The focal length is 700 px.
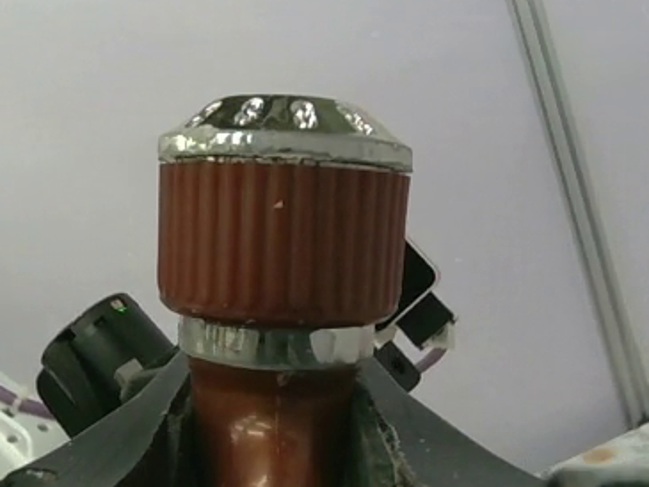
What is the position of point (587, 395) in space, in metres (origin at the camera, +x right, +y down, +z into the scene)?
(0.354, 0.206, 0.956)

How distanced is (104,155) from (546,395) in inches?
25.22

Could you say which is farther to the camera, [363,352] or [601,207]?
[601,207]

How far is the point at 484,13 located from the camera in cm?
93.0

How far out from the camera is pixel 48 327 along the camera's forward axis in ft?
2.431

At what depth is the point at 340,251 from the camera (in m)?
0.093

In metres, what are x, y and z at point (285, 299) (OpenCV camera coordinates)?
(-0.005, 0.007, 0.091)

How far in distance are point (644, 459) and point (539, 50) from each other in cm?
52.2

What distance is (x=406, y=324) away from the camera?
319 millimetres

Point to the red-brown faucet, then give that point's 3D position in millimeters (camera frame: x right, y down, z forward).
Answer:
[271, 425], at (-7, 25, 93)

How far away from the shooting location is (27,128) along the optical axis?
74.3cm

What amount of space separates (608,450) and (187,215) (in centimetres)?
89.2

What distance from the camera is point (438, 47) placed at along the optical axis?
906 millimetres

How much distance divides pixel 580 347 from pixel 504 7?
1.520ft

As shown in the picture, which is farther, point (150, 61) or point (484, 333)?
point (484, 333)

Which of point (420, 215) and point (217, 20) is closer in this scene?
point (217, 20)

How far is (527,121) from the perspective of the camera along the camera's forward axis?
0.944 meters

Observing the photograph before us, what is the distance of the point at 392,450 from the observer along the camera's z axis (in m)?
0.085
